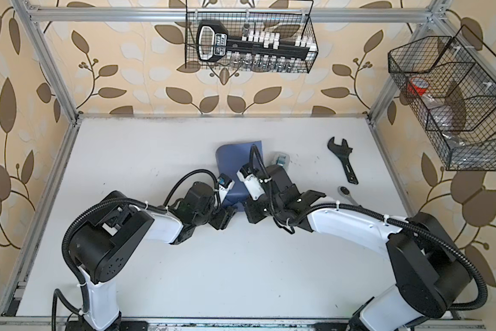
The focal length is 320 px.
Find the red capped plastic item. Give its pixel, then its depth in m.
(417, 83), 0.895 m
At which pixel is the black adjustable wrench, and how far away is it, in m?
(343, 150), 1.107 m
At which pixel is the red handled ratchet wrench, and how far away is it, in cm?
(342, 189), 100.3 cm
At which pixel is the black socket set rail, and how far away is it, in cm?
(214, 42), 85.1 cm
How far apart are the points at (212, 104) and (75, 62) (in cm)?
51.2
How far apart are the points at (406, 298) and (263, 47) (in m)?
0.628
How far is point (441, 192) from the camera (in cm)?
93.1
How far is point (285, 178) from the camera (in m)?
0.710
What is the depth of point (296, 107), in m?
1.232
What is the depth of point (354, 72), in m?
1.109
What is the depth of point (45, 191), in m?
1.077
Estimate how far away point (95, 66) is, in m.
1.095
